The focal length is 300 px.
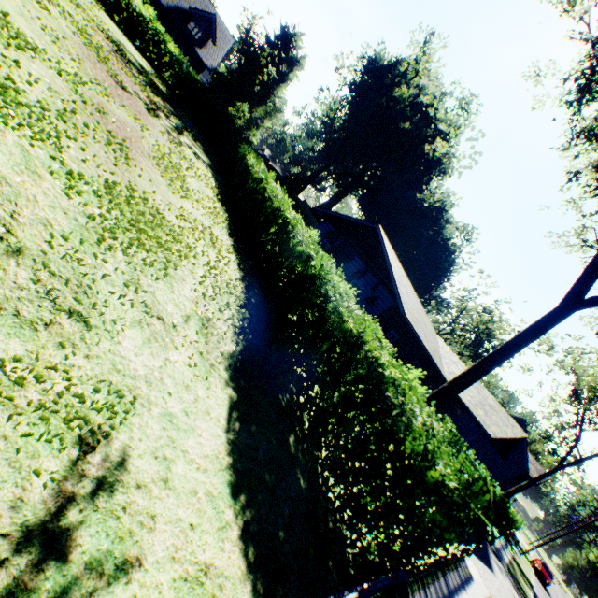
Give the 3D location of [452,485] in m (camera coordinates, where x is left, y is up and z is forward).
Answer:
(-2.54, -3.08, 4.94)

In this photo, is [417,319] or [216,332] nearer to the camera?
[216,332]

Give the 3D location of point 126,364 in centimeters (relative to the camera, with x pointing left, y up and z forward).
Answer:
(252, -96, 438)

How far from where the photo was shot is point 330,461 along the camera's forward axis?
6398 millimetres

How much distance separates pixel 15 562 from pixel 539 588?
46115mm

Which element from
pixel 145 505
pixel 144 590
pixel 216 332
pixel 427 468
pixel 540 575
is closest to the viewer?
pixel 144 590

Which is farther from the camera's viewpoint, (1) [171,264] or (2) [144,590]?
(1) [171,264]

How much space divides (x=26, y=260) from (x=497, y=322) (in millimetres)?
68743

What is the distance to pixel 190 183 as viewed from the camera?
1065 centimetres

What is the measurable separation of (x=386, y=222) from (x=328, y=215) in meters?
36.9

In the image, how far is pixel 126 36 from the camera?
21.1 meters

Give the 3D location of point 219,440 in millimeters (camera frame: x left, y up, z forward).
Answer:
(1391, -2465, 5207)

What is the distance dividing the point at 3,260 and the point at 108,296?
1.21m

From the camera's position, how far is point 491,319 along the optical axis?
58.7 meters

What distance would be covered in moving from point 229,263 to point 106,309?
4595 millimetres

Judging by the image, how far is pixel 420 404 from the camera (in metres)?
6.21

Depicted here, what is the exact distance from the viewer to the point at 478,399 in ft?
72.3

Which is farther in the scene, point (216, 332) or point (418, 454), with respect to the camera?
point (216, 332)

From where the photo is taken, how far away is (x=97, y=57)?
11.0 m

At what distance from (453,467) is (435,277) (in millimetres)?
53243

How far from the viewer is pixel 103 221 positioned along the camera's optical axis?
15.8 feet

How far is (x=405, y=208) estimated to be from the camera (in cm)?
4916

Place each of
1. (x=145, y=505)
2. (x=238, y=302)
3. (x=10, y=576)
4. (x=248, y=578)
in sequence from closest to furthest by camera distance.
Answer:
(x=10, y=576)
(x=145, y=505)
(x=248, y=578)
(x=238, y=302)
